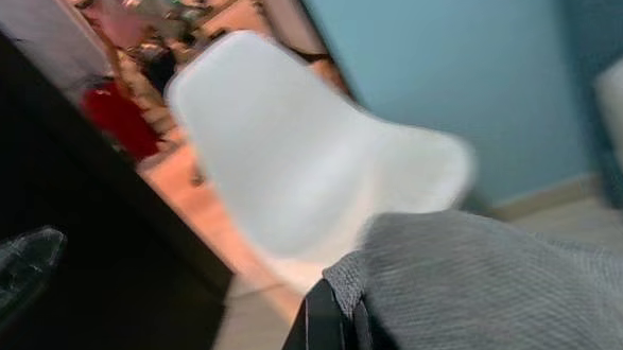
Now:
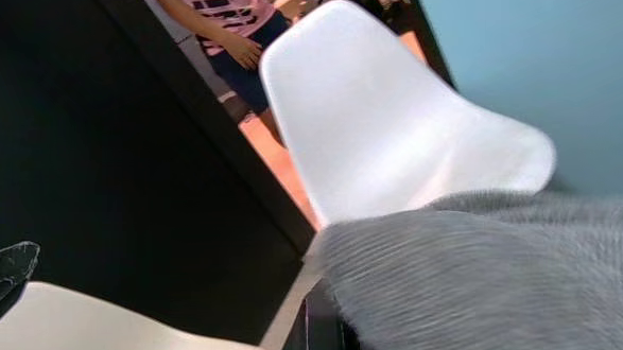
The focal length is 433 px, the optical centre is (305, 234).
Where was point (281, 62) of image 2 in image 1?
[194, 92]
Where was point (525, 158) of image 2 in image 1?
[441, 160]
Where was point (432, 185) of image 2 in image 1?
[361, 197]
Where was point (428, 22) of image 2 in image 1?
[331, 48]
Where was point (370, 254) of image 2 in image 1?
moved
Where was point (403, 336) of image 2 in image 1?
moved
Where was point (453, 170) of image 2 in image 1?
[377, 180]
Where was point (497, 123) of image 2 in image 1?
[408, 134]
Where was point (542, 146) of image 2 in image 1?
[453, 148]
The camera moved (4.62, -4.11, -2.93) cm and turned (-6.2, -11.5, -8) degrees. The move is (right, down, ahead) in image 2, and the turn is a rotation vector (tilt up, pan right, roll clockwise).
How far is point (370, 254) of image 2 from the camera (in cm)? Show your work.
In image 1: it moved, so can't triangulate
Depth by eye: about 7.2 cm
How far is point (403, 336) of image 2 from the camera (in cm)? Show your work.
In image 1: it moved, so can't triangulate
Depth by eye: about 6.5 cm
